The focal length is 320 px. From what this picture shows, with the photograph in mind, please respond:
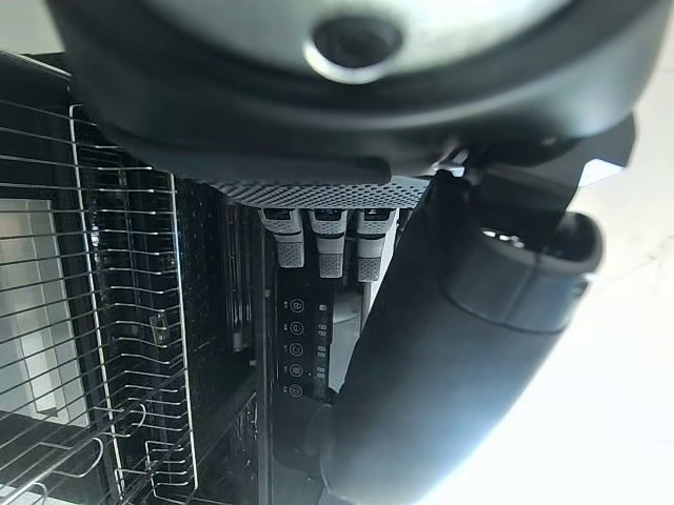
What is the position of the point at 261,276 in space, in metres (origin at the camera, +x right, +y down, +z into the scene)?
(-0.090, 0.009, 0.324)

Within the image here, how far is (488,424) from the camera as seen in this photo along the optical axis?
0.063 metres

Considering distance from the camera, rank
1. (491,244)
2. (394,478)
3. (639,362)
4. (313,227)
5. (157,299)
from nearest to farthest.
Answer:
1. (491,244)
2. (394,478)
3. (313,227)
4. (157,299)
5. (639,362)

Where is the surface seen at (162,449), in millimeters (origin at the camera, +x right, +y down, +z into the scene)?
(-225, 219, 385)

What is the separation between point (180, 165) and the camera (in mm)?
60

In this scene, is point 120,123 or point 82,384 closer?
point 120,123

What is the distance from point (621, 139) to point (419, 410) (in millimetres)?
59

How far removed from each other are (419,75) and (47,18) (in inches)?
17.06

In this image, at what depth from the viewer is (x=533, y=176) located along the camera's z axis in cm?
5.1

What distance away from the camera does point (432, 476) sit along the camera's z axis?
0.235 ft

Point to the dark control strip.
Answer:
(296, 347)

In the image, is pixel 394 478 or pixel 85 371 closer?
pixel 394 478

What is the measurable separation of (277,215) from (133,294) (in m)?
0.287

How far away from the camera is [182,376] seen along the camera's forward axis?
368 mm

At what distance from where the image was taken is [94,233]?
334mm

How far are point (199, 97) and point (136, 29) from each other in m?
0.010

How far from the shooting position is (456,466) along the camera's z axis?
6.9 centimetres

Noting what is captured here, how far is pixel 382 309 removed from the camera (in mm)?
66
